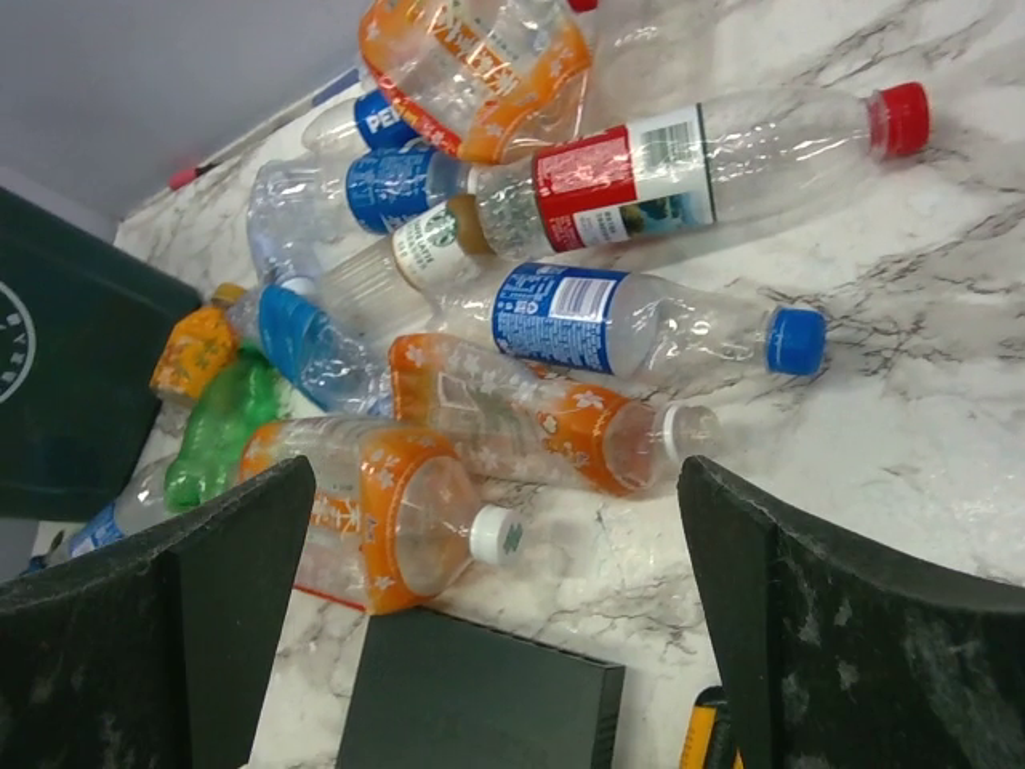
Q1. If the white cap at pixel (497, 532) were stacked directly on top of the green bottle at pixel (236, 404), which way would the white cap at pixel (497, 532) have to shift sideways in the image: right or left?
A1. left

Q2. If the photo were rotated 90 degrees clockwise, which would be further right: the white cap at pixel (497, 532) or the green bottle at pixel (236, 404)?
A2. the green bottle

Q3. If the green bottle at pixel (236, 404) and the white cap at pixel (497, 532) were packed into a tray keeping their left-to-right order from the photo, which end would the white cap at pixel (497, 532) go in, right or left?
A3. right

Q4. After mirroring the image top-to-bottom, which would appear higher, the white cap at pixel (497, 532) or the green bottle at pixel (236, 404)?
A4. the white cap

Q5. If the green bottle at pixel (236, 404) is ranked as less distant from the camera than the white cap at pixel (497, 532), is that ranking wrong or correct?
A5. wrong

